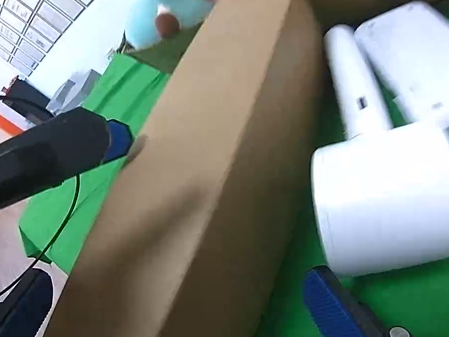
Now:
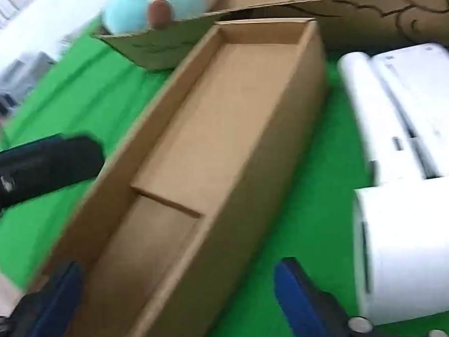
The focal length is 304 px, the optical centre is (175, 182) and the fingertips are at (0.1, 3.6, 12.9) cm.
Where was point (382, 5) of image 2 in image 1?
out of view
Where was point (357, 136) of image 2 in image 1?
[337, 103]
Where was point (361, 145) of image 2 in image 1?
[339, 110]
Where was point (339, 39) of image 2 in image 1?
[334, 19]
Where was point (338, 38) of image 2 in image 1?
[333, 18]
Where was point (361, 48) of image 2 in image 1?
[348, 22]
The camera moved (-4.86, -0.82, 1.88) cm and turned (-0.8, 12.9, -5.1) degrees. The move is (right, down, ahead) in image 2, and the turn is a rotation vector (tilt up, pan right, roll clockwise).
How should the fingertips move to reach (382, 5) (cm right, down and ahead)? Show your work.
Same point in image 1: out of view, so can't triangulate
Estimated depth ≈ 15.8 cm
Right of the camera ≈ 15.5 cm
Down from the camera ≈ -13.2 cm
Offset = (right, down, depth) − fingertips = (15.5, -13.2, 15.8) − (0.1, 3.6, 12.9) = (15.4, -16.8, 2.9) cm
Is that point where the fingertips would close? no
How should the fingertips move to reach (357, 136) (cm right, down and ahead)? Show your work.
Same point in image 1: (337, 103)
Lens distortion: large, but it mostly cancels out here
With the camera's turn undone = (337, 103) rotated by (0.8, -12.9, 5.1) degrees = (264, 116)
Parallax in x = 264 − 357 = -93 px
Pixels from centre = 264 − 175 = 89 px
Depth = (focal length × move right − pixels from centre × move ahead) ÷ parallax = (304 × (-4.86) − 89 × 1.88) ÷ (-93) = (-1477.44 − 167.32) ÷ (-93) = -1644.76 ÷ (-93) = 17.7 cm
Right of the camera ≈ 12.3 cm
Down from the camera ≈ -3.1 cm
Offset = (right, down, depth) − fingertips = (12.3, -3.1, 17.7) − (0.1, 3.6, 12.9) = (12.2, -6.7, 4.8) cm
Is that point where the fingertips would close? no
